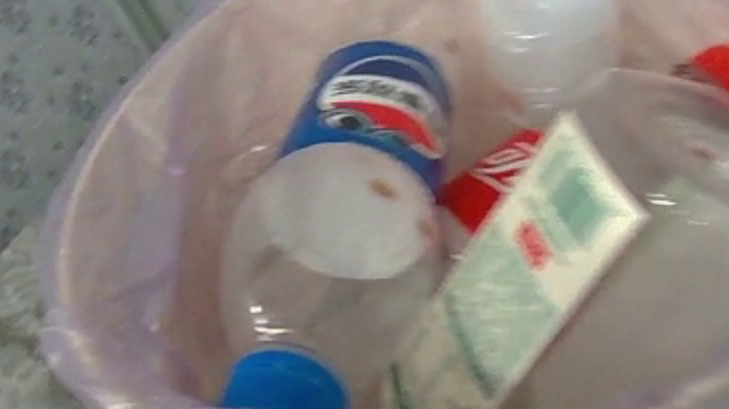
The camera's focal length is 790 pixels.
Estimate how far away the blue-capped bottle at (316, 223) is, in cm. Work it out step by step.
Real size: about 6.1 cm
Edges: (243, 202), (443, 261)
Size in pixels = sqrt((443 - 243)^2 + (261 - 202)^2) = 209 px
Distance = focal length * real size / size in pixels = 790 * 6.1 / 209 = 23.1 cm
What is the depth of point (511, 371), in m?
0.195
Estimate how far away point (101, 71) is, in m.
0.933
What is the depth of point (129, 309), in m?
0.265
